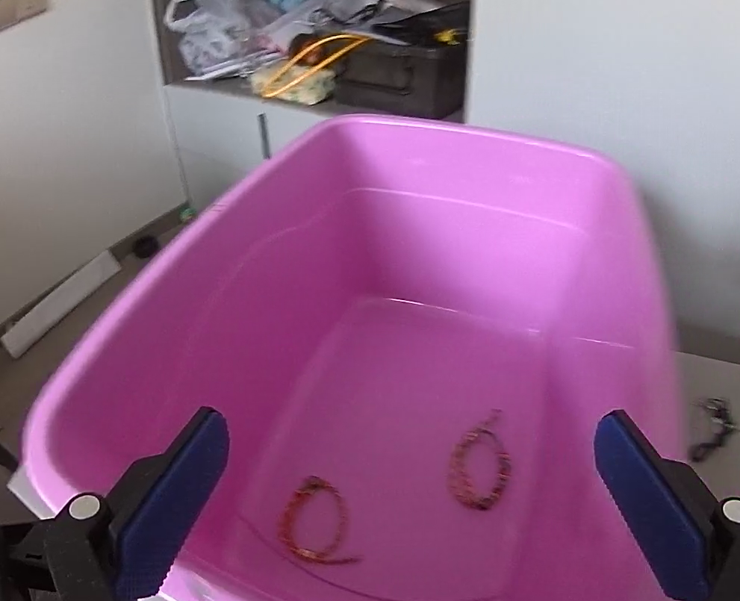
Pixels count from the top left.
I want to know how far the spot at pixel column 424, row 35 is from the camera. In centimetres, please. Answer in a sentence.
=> The range from the camera to the spot at pixel column 424, row 35 is 73.9 cm.
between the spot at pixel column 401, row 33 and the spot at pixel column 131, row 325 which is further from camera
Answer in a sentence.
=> From the camera's viewpoint, the farther of the spot at pixel column 401, row 33 and the spot at pixel column 131, row 325 is the spot at pixel column 401, row 33.
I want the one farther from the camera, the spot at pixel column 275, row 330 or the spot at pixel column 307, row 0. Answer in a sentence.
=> Comparing how far the spot at pixel column 275, row 330 and the spot at pixel column 307, row 0 are from the camera, the farther is the spot at pixel column 307, row 0.
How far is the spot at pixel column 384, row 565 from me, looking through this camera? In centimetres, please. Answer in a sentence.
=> The scene depth at the spot at pixel column 384, row 565 is 27.2 cm.
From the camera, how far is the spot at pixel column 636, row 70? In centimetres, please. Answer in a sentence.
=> The camera sees the spot at pixel column 636, row 70 at a depth of 43.5 cm.
